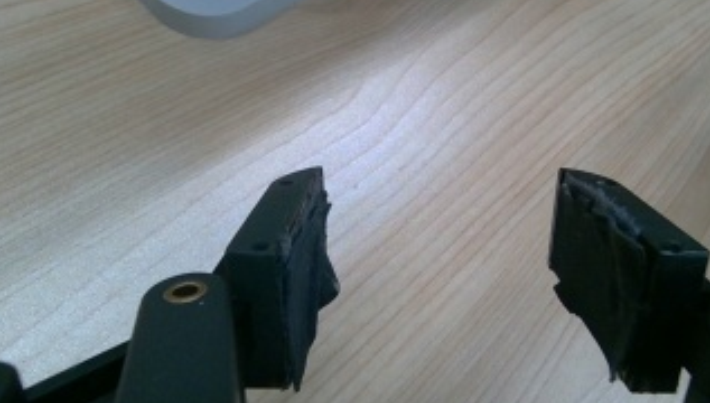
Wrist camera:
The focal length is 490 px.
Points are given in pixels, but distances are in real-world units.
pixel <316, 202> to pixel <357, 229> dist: 69 mm.
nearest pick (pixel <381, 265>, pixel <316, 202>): Pixel <316, 202>.
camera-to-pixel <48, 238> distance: 144 mm.
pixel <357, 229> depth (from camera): 166 mm.
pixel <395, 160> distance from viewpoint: 179 mm.
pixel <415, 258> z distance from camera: 167 mm.
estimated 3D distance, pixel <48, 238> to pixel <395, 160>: 111 mm.
